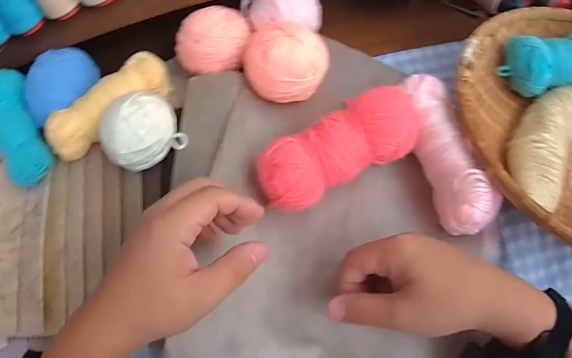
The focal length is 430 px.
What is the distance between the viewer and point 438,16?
1.667ft

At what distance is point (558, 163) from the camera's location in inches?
13.41

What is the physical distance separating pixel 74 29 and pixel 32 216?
0.23 m

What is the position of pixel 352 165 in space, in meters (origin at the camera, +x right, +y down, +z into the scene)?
(0.055, -0.011, 0.352)

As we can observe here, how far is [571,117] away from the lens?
1.236ft

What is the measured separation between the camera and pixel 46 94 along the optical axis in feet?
1.41

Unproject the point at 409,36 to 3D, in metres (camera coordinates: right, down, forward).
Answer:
(0.159, -0.181, 0.517)

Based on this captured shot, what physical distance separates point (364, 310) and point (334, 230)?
0.09 meters

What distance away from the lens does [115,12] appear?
45.4 cm

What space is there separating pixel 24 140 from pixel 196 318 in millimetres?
312

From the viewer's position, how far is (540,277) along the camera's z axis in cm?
33.9

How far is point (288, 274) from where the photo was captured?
13.94 inches

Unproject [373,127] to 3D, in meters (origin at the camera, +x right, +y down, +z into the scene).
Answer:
(0.069, -0.041, 0.339)

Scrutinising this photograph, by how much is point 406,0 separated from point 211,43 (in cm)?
25.2

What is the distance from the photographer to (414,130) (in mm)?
351

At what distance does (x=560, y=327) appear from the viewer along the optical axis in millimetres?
245
